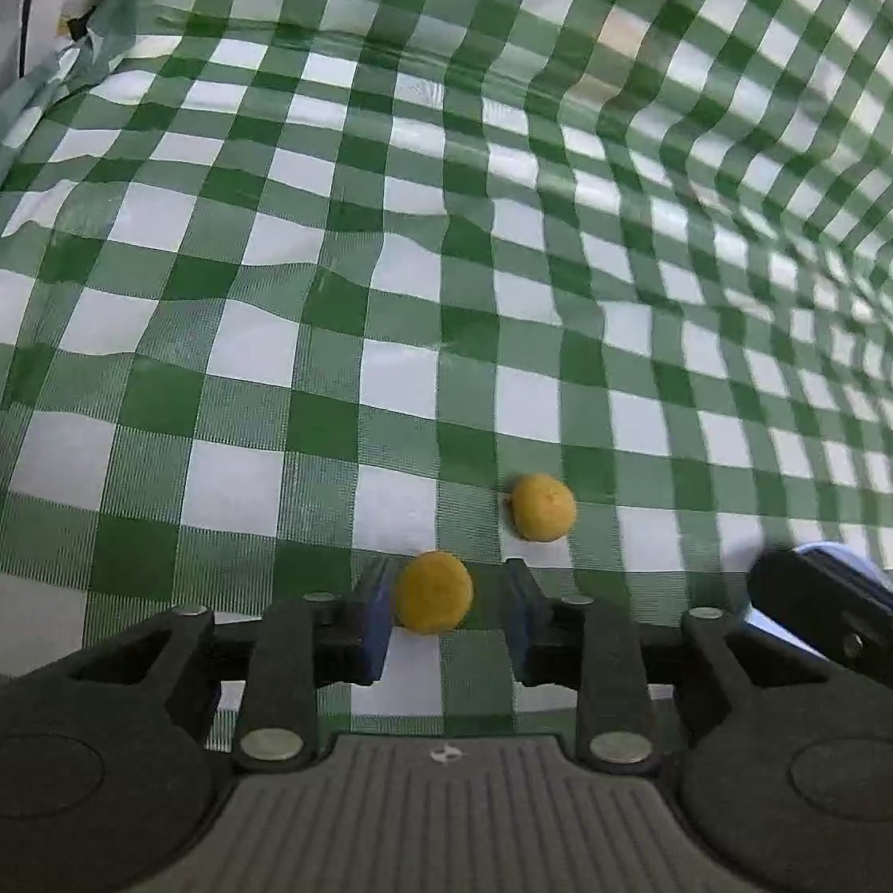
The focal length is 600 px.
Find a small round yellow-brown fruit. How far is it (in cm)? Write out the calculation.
Location: (432, 592)
Opposite edges: (434, 551), (434, 634)
Size in pixels = 634 − 551 = 83 px
Actual size ≈ 2.8 cm
Depth = focal length × actual size / size in pixels = 600 × 2.8 / 83 = 20.2 cm
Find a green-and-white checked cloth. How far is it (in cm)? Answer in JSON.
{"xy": [703, 210], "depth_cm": 41.0}
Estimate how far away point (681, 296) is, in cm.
35.1
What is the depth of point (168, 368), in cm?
20.1
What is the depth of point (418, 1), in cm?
31.5
